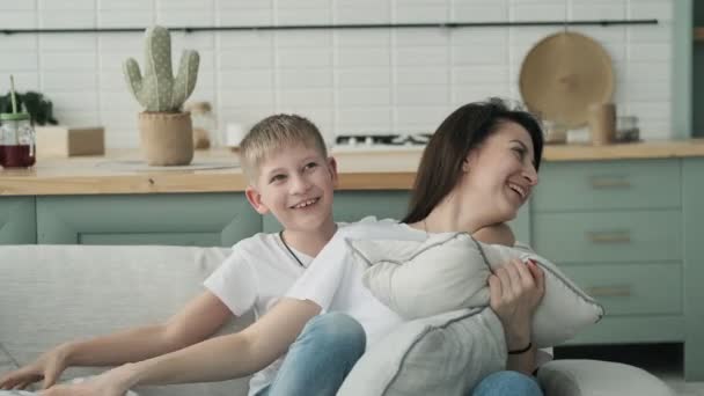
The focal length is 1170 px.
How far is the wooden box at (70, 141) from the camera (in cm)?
405.9
